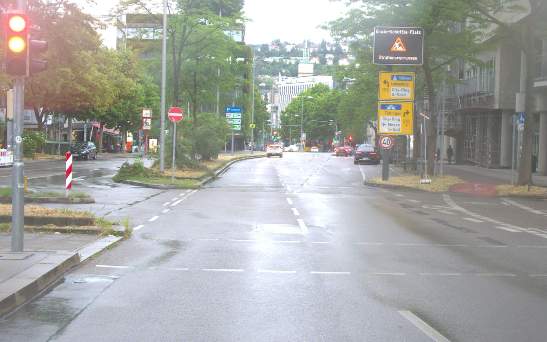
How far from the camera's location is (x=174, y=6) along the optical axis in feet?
146

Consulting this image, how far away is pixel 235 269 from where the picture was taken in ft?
41.7

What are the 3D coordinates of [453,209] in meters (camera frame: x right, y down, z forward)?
(5.09, 1.18, 27.43)

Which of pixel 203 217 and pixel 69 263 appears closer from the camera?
pixel 69 263

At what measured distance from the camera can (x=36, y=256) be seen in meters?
12.1

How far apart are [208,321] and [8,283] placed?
93.7 inches

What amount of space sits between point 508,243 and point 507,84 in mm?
51005

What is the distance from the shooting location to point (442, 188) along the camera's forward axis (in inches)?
1472

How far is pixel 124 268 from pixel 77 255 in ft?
2.04

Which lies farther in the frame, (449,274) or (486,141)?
(486,141)

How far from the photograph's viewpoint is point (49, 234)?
53.9ft

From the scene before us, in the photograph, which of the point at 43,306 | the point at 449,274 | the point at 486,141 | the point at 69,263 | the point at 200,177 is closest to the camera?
the point at 43,306

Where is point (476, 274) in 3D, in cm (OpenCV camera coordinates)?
(269, 140, 1283)

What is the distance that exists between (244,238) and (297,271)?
4.25m

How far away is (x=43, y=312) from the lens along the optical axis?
30.8 feet

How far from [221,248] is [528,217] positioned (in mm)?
12093

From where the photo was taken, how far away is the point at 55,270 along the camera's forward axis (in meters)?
11.2

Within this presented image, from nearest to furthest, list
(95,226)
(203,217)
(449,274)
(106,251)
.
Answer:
(449,274), (106,251), (95,226), (203,217)

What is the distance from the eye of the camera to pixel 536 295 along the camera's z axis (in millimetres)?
10958

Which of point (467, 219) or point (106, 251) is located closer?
point (106, 251)

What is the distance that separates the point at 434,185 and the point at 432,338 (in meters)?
30.5

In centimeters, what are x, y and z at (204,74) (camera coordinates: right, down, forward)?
(-401, -553, 5872)

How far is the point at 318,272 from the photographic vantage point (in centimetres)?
1272
